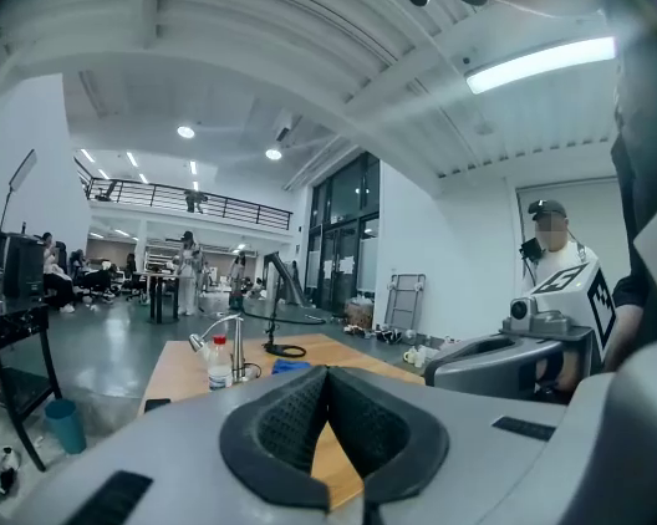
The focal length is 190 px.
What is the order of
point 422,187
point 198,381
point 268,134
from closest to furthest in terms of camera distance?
point 198,381 → point 422,187 → point 268,134

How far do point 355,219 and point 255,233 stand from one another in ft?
10.617

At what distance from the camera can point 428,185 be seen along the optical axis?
2.613 meters

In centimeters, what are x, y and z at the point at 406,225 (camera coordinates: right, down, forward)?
(140.5, -67.8, 326.0)

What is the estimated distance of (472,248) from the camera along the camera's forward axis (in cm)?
233.0

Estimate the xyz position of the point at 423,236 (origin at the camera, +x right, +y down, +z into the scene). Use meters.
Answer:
(1.588, -0.443, 2.957)

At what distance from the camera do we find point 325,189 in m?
5.993

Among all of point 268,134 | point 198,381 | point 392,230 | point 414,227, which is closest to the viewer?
point 198,381

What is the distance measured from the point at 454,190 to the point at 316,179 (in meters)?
4.410

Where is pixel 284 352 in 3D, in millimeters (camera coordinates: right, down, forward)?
(-225, 458, 875)

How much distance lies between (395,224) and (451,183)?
4.005 ft

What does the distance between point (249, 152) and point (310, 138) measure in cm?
190.2

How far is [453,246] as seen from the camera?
2550 mm

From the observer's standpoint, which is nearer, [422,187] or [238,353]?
[238,353]

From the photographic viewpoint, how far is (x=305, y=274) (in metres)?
6.141

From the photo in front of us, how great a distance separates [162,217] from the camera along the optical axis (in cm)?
421.7

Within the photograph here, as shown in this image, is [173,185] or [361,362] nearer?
[361,362]

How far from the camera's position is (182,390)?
1.395ft

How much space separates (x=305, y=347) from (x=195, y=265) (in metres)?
3.093

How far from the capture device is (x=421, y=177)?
95.60 inches

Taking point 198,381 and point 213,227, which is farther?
point 213,227

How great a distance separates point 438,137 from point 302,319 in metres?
3.833

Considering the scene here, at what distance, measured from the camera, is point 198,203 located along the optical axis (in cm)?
490.2
